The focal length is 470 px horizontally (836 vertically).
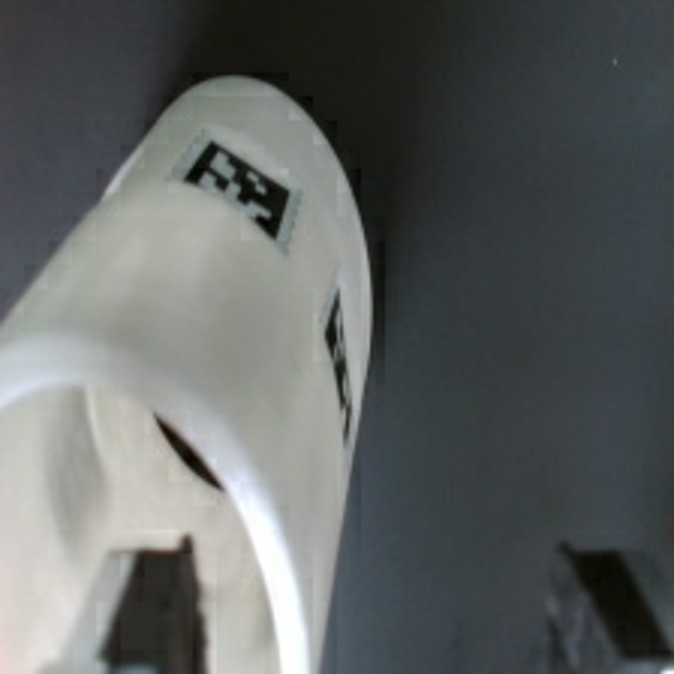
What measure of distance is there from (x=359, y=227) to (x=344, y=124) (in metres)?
0.020

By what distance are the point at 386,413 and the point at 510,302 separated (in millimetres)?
48

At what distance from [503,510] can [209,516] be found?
107 mm

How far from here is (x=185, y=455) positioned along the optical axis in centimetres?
17.3

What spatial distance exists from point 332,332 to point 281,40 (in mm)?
66

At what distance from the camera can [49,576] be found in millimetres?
105

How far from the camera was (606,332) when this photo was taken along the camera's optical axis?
0.166 meters

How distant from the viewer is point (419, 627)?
0.617 ft

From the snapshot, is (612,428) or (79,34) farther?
(612,428)

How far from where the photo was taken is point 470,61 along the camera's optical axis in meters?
0.151

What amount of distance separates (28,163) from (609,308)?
198mm

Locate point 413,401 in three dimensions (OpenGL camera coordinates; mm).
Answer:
(26, -14, -172)

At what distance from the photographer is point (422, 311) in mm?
166

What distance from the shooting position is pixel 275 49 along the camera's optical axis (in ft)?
0.496

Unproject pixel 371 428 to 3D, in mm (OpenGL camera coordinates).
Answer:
(11, -20, -173)

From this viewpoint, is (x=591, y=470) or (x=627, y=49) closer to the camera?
(x=627, y=49)

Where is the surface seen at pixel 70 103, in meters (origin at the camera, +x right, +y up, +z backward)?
(-0.088, 0.042, -0.155)

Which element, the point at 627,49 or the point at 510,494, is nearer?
the point at 627,49

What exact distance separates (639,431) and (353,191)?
0.115m

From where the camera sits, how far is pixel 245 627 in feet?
0.426

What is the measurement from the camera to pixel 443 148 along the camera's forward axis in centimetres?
15.6
